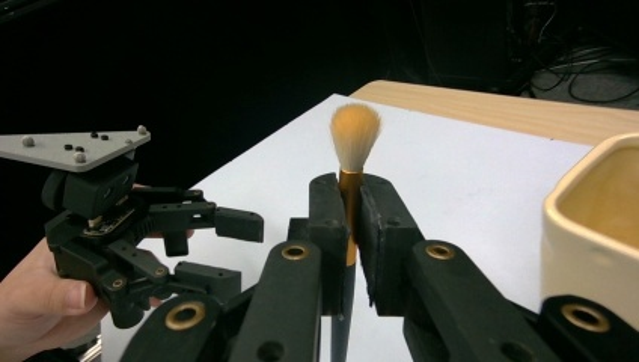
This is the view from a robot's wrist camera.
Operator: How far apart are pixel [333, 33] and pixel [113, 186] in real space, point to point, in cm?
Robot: Approximately 143 centimeters
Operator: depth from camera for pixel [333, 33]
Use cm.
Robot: Approximately 147 centimeters
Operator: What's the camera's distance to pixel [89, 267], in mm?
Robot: Approximately 195 millimeters
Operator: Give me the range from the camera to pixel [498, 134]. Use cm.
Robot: Approximately 38 centimeters
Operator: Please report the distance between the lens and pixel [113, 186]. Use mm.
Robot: Approximately 220 millimeters
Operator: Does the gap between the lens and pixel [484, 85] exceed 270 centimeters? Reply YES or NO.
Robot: NO
